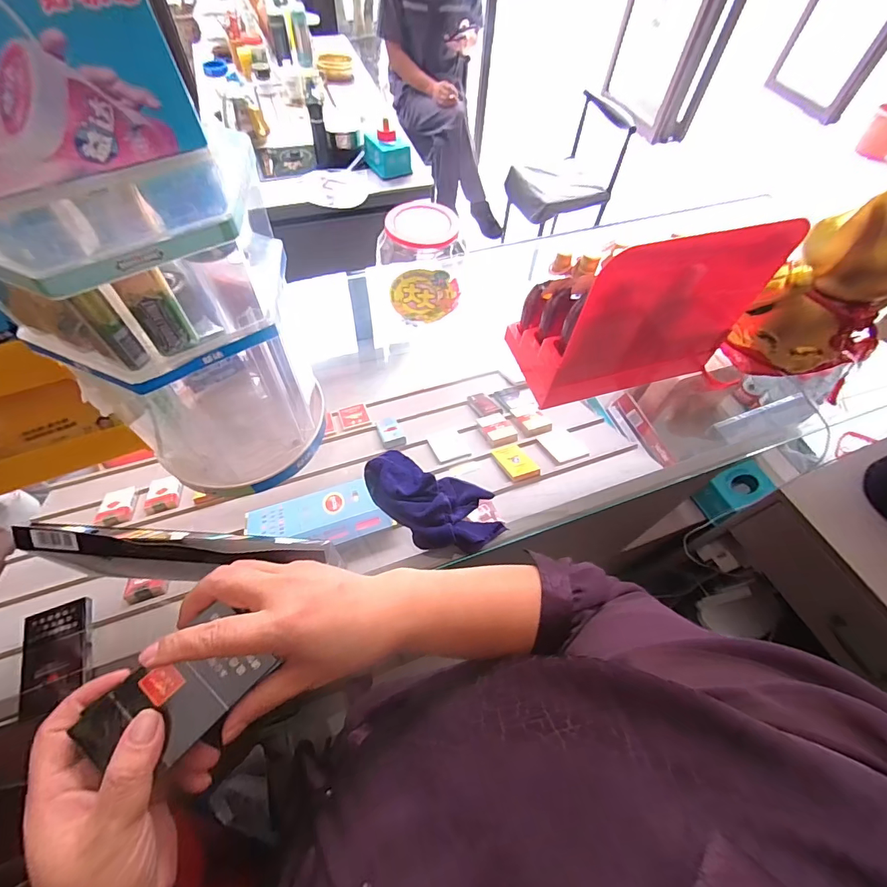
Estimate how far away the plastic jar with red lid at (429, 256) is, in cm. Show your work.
Endpoints: (419, 200), (419, 325)
Real span ≈ 18.4 cm
Span in the image = 325 - 200 = 125 px
Focal length ≈ 430 px
Distance from the camera = focal length × real span / span in the image = 430 × 18.4 / 125 = 63.3 cm
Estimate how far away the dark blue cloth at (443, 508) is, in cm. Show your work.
Endpoints: (363, 469), (504, 531)
Real span ≈ 18.3 cm
Span in the image = √((504 - 363)² + (531 - 469)²) = 154 px
Distance from the camera = focal length × real span / span in the image = 430 × 18.3 / 154 = 51.1 cm
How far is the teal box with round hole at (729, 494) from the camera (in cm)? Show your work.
Endpoints: (700, 510), (764, 471)
Real span ≈ 17.9 cm
Span in the image = √((764 - 700)² + (510 - 471)²) = 75 px
Distance from the camera = focal length × real span / span in the image = 430 × 17.9 / 75 = 102.6 cm
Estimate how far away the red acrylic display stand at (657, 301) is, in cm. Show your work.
Endpoints: (507, 330), (787, 261)
Real span ≈ 38.4 cm
Span in the image = √((787 - 507)² + (330 - 261)²) = 288 px
Distance from the camera = focal length × real span / span in the image = 430 × 38.4 / 288 = 57.3 cm
